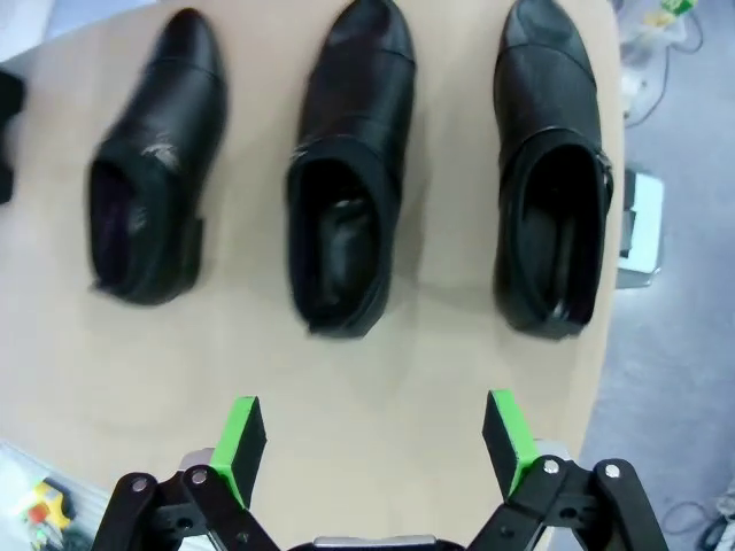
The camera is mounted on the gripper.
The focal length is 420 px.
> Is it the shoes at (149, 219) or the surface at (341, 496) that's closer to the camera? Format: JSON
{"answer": "shoes at (149, 219)"}
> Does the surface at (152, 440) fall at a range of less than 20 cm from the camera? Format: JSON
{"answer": false}
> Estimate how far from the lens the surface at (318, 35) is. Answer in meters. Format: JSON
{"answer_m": 0.323}
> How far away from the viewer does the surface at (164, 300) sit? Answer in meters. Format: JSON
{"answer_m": 0.328}
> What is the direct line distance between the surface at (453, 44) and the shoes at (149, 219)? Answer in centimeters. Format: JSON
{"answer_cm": 28.4}
